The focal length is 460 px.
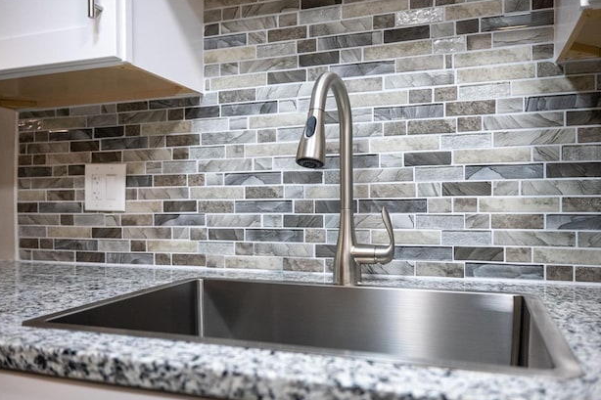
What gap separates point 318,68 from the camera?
1195 mm

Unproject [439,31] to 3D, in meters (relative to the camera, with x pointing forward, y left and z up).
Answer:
(1.10, -0.33, 0.40)

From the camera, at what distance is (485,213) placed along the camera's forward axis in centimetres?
106

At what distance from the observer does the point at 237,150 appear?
1267 millimetres

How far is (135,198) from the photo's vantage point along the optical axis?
1.37 metres

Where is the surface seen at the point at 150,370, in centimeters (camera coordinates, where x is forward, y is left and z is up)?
(53, 17, -20)

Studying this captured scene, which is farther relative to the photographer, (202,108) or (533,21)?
(202,108)

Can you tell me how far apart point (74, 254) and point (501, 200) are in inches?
48.2

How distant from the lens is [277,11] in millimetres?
1233

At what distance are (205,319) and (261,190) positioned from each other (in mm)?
365

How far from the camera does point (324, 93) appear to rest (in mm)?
938

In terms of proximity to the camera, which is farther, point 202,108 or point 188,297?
point 202,108

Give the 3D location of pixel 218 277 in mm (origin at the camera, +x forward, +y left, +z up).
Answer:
(1131, 199, -188)

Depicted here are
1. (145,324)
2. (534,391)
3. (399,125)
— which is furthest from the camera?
(399,125)

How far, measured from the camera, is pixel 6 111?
151 cm

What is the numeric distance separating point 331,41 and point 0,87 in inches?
35.7

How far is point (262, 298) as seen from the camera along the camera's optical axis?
1054 mm

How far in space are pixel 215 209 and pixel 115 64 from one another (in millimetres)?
451

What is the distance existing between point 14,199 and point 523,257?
150cm

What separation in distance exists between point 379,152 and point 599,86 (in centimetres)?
49

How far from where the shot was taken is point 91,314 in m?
0.81

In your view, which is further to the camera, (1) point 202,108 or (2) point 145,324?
(1) point 202,108

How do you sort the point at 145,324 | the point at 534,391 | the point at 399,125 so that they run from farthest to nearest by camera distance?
the point at 399,125 > the point at 145,324 > the point at 534,391
